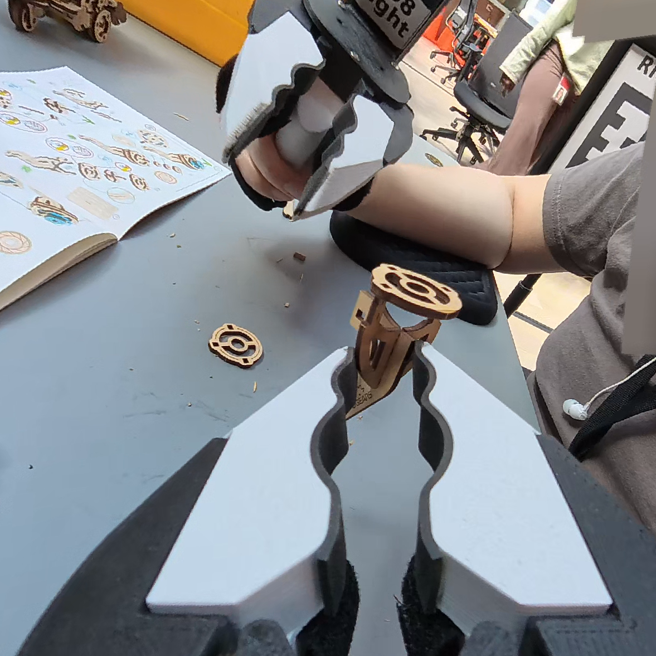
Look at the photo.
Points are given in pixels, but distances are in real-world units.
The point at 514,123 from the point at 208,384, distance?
About 233.1 cm.
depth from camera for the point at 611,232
About 39.7 cm.
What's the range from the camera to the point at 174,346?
About 25.6 cm.
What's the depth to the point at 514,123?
About 214.2 cm.
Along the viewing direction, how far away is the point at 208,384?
About 24.6 cm.
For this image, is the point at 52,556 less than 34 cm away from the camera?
Yes.
